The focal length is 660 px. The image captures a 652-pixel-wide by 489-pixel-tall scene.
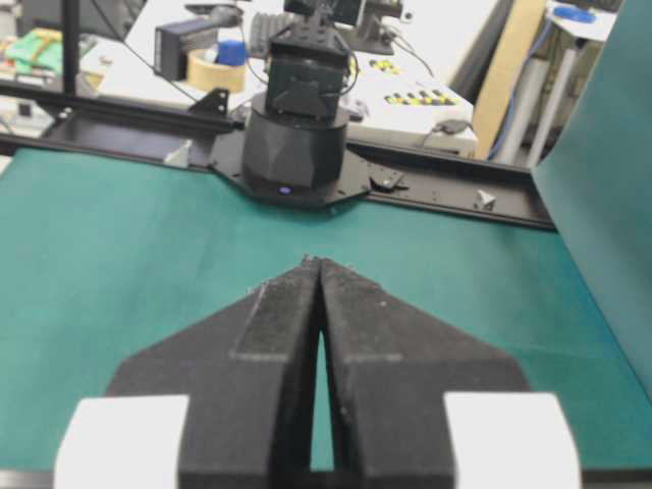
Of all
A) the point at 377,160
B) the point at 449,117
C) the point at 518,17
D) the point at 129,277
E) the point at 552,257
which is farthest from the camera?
the point at 518,17

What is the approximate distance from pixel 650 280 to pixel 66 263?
0.541 m

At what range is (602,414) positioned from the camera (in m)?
0.556

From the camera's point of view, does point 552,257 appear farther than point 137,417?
Yes

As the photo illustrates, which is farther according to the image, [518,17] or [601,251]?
[518,17]

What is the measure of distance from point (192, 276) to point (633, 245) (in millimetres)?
427

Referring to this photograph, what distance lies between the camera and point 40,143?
2.603 ft

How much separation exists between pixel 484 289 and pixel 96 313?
15.05 inches

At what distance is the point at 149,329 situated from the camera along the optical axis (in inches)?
21.76

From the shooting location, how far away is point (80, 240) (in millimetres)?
645

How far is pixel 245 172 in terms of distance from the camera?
781mm

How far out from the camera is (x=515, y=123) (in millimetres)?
2824

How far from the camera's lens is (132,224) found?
68.5 centimetres

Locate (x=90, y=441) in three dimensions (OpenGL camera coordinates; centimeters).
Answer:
(-2.3, -1.9, -6.6)

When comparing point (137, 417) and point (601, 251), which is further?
point (601, 251)

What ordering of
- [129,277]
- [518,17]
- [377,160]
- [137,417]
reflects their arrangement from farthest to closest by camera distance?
1. [518,17]
2. [377,160]
3. [129,277]
4. [137,417]

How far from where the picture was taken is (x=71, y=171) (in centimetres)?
75.7

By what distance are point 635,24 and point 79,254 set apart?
0.598m

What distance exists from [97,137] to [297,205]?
29.3 centimetres

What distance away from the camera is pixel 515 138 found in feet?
9.366

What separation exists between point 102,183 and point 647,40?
59.0cm

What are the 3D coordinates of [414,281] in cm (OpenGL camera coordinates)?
(9.5, -2.8, -68.0)

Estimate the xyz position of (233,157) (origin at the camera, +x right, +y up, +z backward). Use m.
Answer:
(-0.108, 0.119, -0.817)
